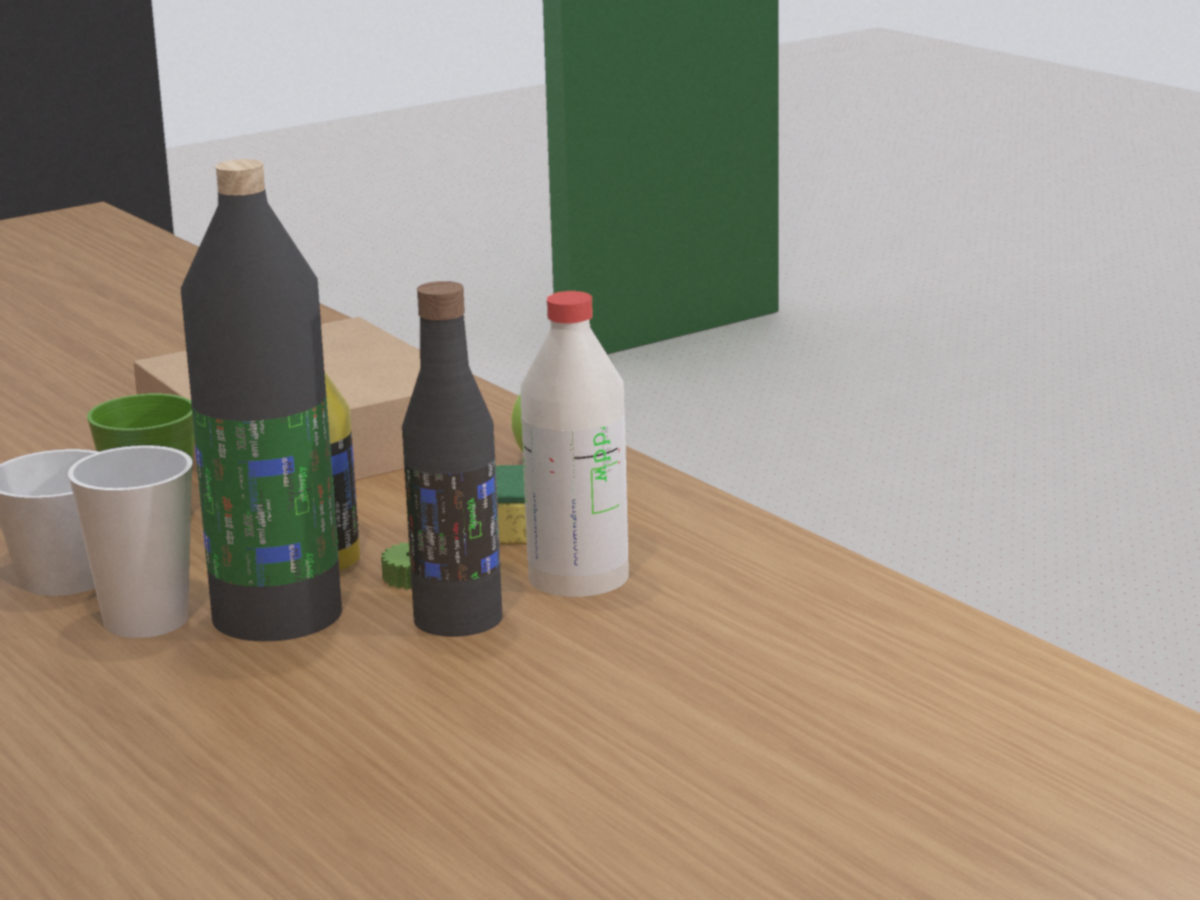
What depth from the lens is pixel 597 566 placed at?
159.6cm

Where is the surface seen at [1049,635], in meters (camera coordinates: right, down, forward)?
(0.655, 0.270, 3.416)

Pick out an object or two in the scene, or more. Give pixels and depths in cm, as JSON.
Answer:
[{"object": "cup", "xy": [44, 523], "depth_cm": 159.6}]

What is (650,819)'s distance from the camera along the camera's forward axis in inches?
51.69

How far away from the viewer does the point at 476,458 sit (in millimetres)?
1508

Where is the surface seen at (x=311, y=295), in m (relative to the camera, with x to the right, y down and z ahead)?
(-0.184, -0.098, 1.493)

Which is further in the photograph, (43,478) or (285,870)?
(43,478)

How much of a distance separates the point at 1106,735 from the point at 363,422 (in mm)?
664

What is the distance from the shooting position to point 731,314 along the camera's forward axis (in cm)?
484.6

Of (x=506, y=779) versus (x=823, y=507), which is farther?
(x=823, y=507)

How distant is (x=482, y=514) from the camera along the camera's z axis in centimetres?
152.4

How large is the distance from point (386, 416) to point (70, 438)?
0.958 ft

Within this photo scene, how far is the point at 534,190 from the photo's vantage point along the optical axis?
19.523 ft

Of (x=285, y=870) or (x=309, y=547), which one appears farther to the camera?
(x=309, y=547)

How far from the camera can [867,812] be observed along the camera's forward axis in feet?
4.31

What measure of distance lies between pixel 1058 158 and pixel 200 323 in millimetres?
4900

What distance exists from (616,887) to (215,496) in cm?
42.8

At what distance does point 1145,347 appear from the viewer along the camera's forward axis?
463.9 cm
